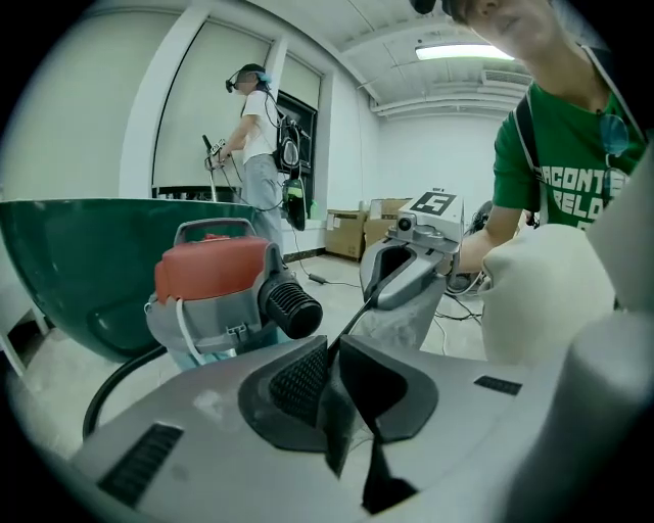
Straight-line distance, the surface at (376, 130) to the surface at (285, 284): 3.30 metres.
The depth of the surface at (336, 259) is 1.68 metres.
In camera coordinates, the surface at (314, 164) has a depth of 1.77 metres.
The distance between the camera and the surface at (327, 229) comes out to 1.74 metres.
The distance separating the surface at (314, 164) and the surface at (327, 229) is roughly 0.87 metres.
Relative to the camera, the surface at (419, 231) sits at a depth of 0.18 metres.
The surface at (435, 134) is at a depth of 1.85 metres.
